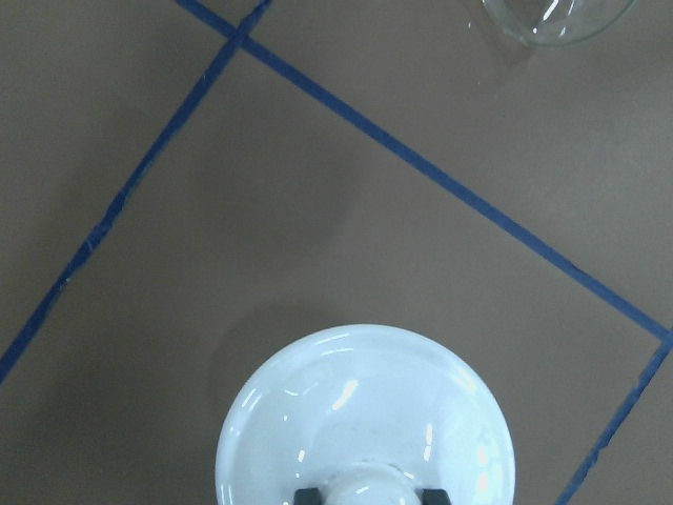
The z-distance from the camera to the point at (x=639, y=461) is 379mm.
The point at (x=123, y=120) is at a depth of 333mm.
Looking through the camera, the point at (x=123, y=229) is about 335mm away.
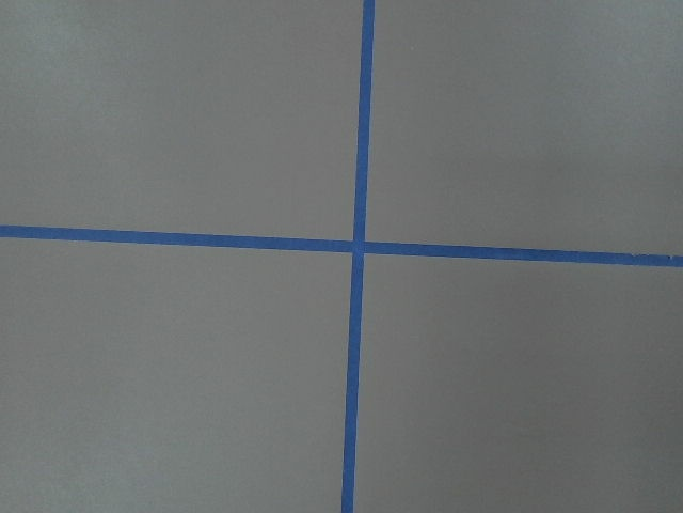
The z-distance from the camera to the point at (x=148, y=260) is 399mm.
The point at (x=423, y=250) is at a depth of 406mm.
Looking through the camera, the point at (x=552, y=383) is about 406mm away.
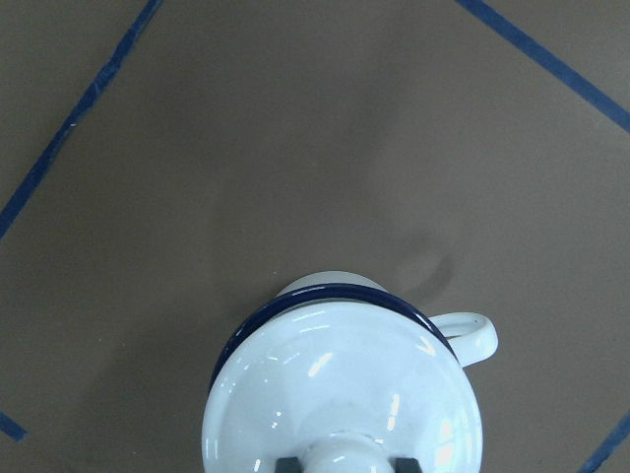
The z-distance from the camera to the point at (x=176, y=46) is 284mm.
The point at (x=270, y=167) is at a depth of 288mm.
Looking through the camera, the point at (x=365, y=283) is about 280mm away.
